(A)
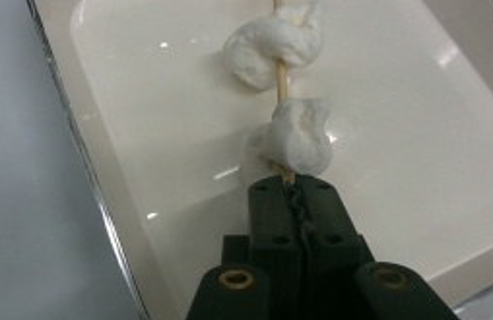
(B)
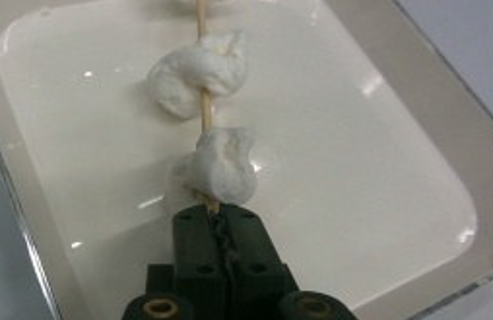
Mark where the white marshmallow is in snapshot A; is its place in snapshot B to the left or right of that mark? left
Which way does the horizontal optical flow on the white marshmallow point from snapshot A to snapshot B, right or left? left
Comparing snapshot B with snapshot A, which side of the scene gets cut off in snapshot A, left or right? right
